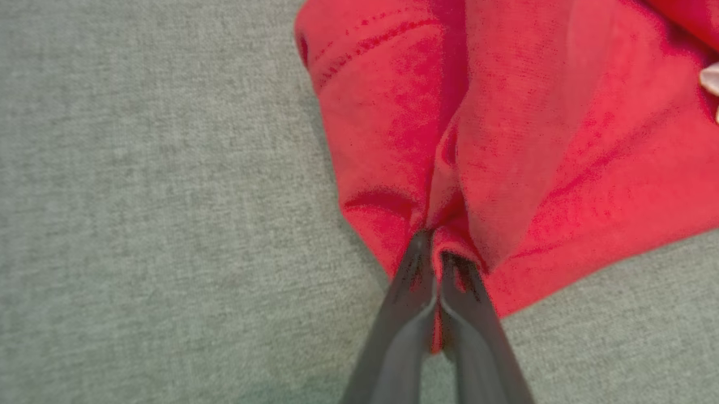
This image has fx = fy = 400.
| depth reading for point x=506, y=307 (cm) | 10.4 |
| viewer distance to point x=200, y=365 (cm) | 9.9 |
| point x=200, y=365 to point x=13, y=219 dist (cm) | 6.0 |
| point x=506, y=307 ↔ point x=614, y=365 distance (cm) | 3.8 |
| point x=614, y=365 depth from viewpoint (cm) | 10.3 |
